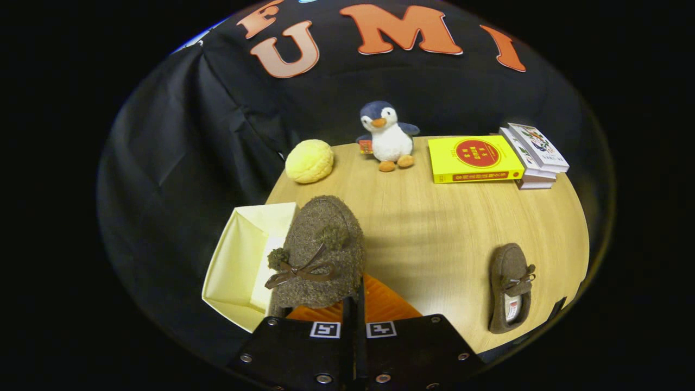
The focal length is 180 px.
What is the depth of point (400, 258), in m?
0.346
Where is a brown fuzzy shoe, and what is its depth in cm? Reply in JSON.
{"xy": [317, 261], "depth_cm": 11.7}
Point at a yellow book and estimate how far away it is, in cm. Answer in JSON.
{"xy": [471, 158], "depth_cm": 39.1}
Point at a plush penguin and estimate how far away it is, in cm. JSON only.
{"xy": [389, 134], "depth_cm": 45.2}
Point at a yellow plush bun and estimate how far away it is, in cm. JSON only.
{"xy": [310, 158], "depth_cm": 50.8}
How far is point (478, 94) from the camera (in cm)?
40.1
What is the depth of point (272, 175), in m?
1.026
